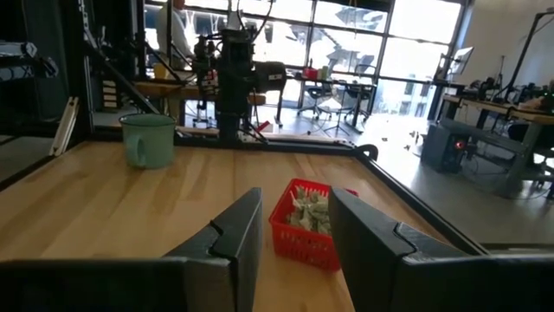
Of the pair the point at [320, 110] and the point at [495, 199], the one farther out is the point at [320, 110].
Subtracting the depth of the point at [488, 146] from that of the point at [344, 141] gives -2.41 metres.
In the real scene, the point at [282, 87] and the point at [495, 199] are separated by 3.02 metres, point to point.
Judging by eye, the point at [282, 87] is 0.60 metres from the camera.
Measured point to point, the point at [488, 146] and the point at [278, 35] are 3.08 metres apart.
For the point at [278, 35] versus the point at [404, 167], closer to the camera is the point at [404, 167].
